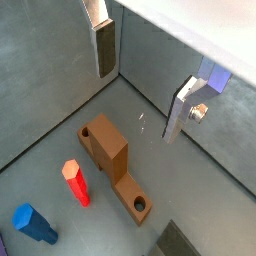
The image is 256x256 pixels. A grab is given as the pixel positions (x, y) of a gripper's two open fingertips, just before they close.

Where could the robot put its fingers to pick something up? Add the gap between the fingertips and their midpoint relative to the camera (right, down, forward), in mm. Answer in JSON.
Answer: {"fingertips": [[21, 248], [45, 203]], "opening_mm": 44, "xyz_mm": [-117, 93, 201]}

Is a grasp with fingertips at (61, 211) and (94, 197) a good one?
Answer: No

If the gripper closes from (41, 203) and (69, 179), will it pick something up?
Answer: No

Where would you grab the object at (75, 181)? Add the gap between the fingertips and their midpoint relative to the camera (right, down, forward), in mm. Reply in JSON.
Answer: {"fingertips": [[62, 193], [89, 171]], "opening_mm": 43, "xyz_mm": [-71, 58, 228]}

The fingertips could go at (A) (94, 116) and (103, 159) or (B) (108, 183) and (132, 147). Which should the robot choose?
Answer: B

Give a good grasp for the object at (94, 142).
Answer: [[88, 164], [116, 123]]

